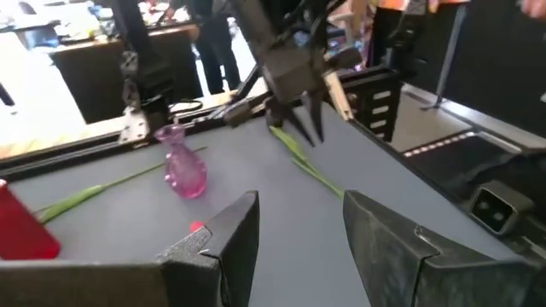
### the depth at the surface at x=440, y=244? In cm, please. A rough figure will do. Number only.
6

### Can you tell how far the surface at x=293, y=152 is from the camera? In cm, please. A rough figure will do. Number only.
48

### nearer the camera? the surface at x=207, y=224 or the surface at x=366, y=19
surface at x=207, y=224

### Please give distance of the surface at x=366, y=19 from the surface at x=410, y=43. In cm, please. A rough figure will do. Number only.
217

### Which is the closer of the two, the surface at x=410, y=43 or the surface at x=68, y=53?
surface at x=410, y=43

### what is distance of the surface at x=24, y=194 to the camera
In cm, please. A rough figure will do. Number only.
47

